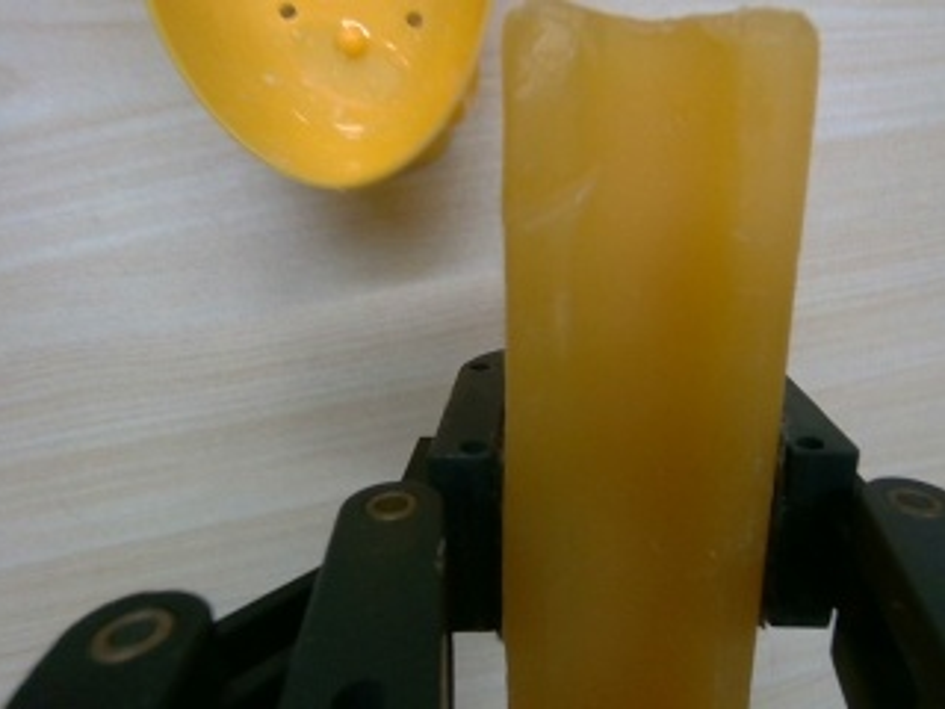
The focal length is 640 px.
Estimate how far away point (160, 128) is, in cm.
18.4
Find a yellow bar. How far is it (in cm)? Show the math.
Location: (660, 110)
Opposite edges: (509, 354), (784, 358)
Size in pixels = sqrt((784 - 509)^2 + (358 - 354)^2) = 275 px
Real size: about 2.9 cm
Depth = focal length * real size / size in pixels = 640 * 2.9 / 275 = 6.7 cm
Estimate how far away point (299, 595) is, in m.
0.068
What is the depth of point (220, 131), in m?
0.186
